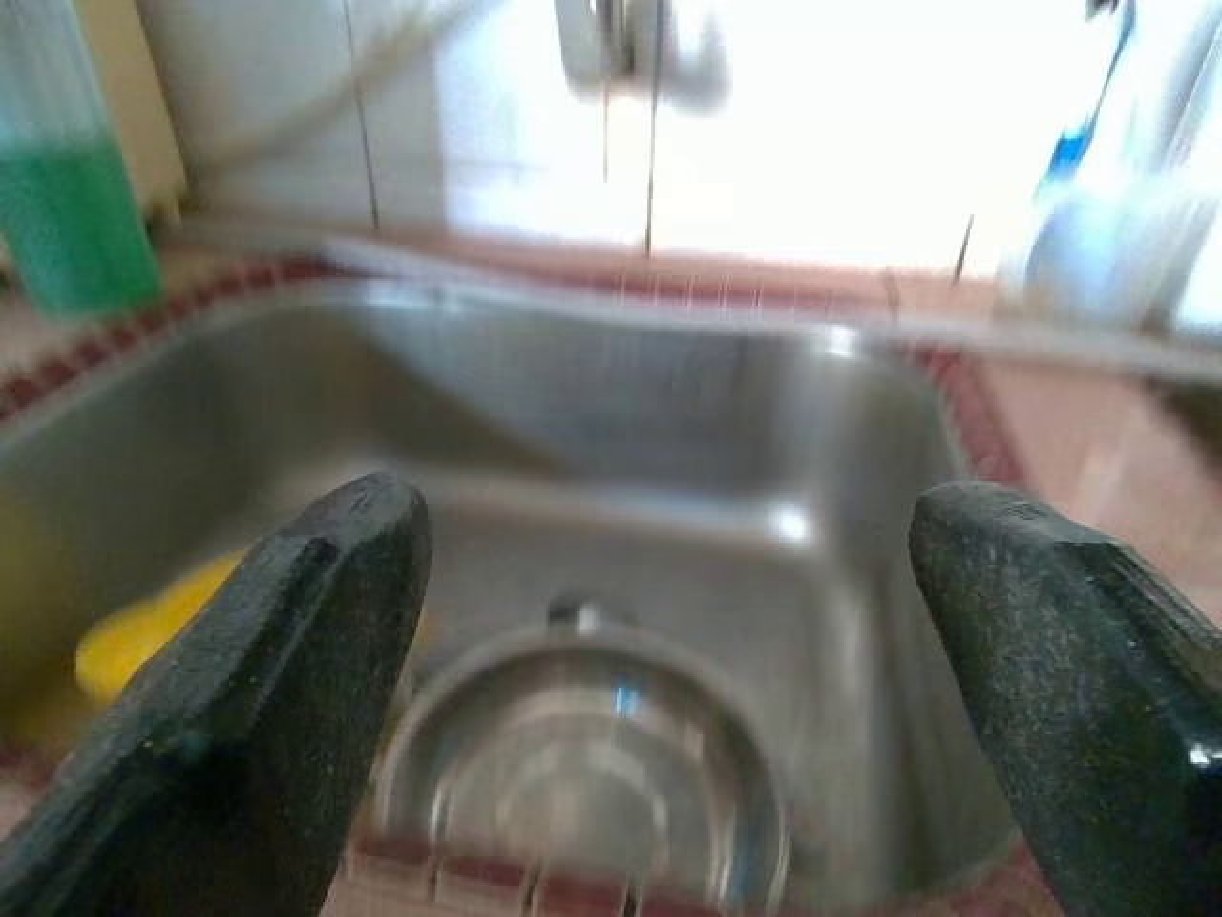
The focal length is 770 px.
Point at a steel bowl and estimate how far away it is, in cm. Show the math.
Location: (579, 744)
Opposite edges: (412, 703), (775, 783)
Size in the image = √((775 - 412)² + (783 - 703)²) = 372 px
True size ≈ 16.0 cm
Distance = focal length × true size / size in the image = 770 × 16.0 / 372 = 33.1 cm
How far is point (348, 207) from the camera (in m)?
0.53
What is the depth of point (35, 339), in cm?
36.5
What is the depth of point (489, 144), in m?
0.49
